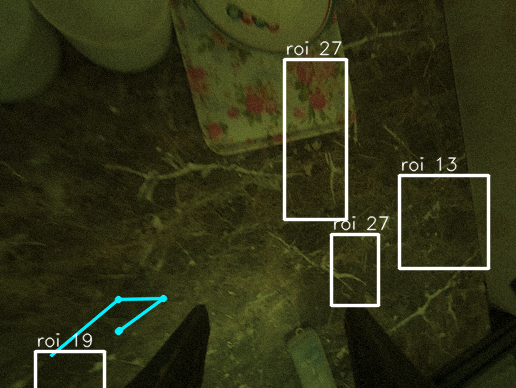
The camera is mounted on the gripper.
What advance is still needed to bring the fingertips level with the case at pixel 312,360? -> 9.8 cm.
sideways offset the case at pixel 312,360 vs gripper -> Right: 4.6 cm.
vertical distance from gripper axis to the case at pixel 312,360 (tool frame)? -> Down: 21.8 cm.
